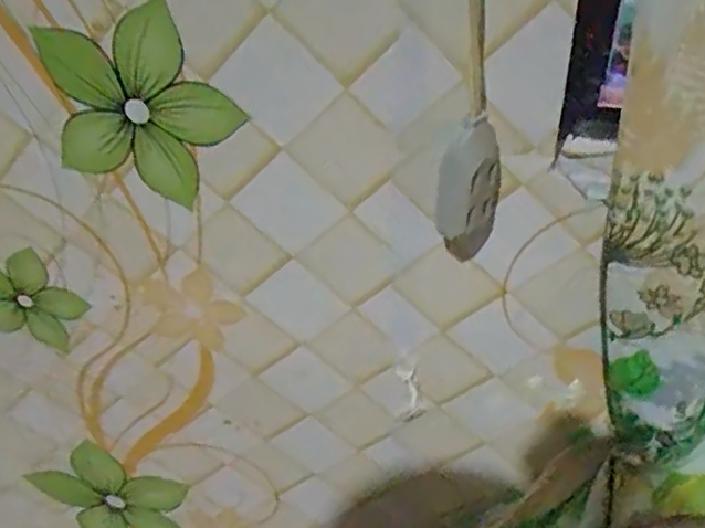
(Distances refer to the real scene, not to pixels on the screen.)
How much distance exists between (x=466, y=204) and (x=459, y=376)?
161mm

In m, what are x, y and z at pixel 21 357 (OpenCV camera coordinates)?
(-0.256, 0.072, 0.519)

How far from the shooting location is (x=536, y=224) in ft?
1.239

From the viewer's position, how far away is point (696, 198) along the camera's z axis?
0.281 m

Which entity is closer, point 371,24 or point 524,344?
point 371,24

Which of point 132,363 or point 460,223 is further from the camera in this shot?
point 132,363

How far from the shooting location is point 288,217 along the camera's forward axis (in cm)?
40.0

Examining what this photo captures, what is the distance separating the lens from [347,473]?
0.548 metres

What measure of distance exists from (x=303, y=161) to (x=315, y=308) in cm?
10.9

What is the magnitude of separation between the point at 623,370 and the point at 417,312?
0.129 meters

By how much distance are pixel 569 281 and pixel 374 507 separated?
0.293 meters

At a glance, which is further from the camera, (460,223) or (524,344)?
(524,344)

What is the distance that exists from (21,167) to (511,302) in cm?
31.3

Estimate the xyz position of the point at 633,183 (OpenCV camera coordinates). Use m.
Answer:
(0.121, -0.034, 0.287)

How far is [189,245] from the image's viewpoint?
430 millimetres

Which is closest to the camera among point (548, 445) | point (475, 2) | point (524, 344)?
point (475, 2)

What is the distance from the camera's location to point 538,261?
392 millimetres

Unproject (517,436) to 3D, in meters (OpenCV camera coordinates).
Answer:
(0.122, 0.127, 0.493)

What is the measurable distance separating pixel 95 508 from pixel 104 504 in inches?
0.66

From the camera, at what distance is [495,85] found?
33.0cm

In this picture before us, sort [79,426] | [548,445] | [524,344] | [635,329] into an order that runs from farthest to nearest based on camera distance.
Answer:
[79,426] → [548,445] → [524,344] → [635,329]

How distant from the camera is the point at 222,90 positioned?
1.179ft

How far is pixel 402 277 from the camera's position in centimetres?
41.7
